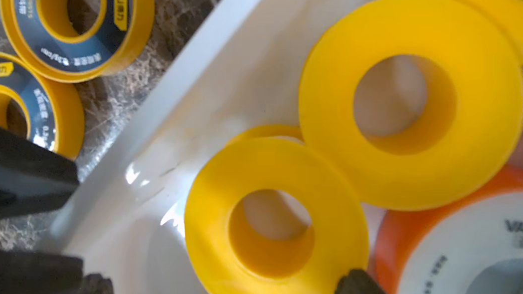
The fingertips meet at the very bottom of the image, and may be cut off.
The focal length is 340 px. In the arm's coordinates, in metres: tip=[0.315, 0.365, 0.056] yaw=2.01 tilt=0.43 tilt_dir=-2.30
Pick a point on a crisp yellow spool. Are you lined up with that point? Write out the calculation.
Crisp yellow spool: at (270, 279)
Going straight down, the gripper lands at: (232, 266)
Gap right in the image ≈ 0.012 m
Gap up in the image ≈ -0.003 m
Image right, in the arm's axes = (cos(yaw), sin(yaw)) = (cos(2.01), sin(2.01)) = (-0.425, 0.905)
Image up, in the arm's axes = (-sin(yaw), cos(yaw)) = (-0.905, -0.425)
Move = gap right × image right + gap up × image up = 0.012 × (-0.425, 0.905) + (-0.003) × (-0.905, -0.425) = (-0.002, 0.012) m
Target = tip + move = (0.315, 0.365) + (-0.002, 0.012) = (0.313, 0.377) m
Length of the move = √((-0.002)² + 0.012²) = 0.012 m
Lined up (within 0.02 m)? 0.012 < 0.02, so yes
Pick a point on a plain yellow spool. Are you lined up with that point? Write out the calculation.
Plain yellow spool: at (417, 169)
Going straight down, the gripper lands at: (232, 266)
Gap right in the image ≈ 0.052 m
Gap up in the image ≈ 0.032 m
Image right, in the arm's axes = (cos(yaw), sin(yaw)) = (cos(2.01), sin(2.01)) = (-0.425, 0.905)
Image up, in the arm's axes = (-sin(yaw), cos(yaw)) = (-0.905, -0.425)
Move = gap right × image right + gap up × image up = 0.052 × (-0.425, 0.905) + 0.032 × (-0.905, -0.425) = (-0.051, 0.033) m
Target = tip + move = (0.315, 0.365) + (-0.051, 0.033) = (0.264, 0.398) m
Length of the move = √((-0.051)² + 0.033²) = 0.061 m
Lined up (within 0.02 m)? 0.061 ≥ 0.02, so no
